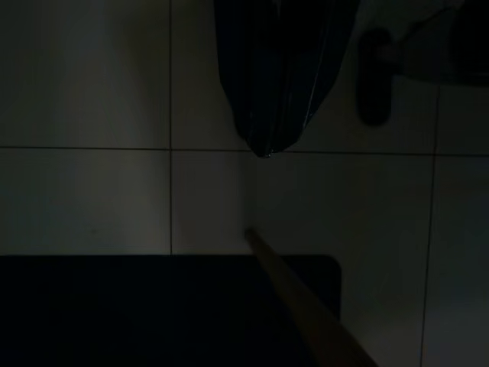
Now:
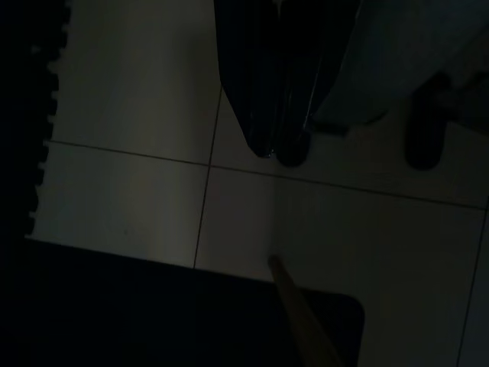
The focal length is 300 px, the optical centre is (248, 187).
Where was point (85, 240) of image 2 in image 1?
[51, 247]
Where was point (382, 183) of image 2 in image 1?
[341, 143]
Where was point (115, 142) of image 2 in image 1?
[66, 139]
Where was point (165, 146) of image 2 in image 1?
[121, 136]
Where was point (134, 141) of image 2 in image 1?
[87, 136]
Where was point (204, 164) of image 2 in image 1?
[164, 149]
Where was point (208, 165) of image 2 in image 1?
[169, 149]
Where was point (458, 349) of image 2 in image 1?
[425, 284]
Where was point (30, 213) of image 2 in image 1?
out of view
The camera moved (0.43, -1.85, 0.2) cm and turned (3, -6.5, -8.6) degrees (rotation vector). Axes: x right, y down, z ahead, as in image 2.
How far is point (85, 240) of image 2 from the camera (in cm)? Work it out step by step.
In image 1: (51, 247)
Lens distortion: small
Without the rotation = (51, 247) rotated by (-3, 6.5, 8.6) degrees = (88, 233)
Parallax in y = 233 - 240 = -7 px, too small to triangulate
Depth: about 74.8 cm
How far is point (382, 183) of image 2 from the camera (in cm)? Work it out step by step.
In image 1: (341, 143)
Lens distortion: small
Without the rotation = (341, 143) rotated by (-3, 6.5, 8.6) degrees = (384, 175)
Parallax in y = 175 - 183 = -8 px, too small to triangulate
Depth: about 66.9 cm
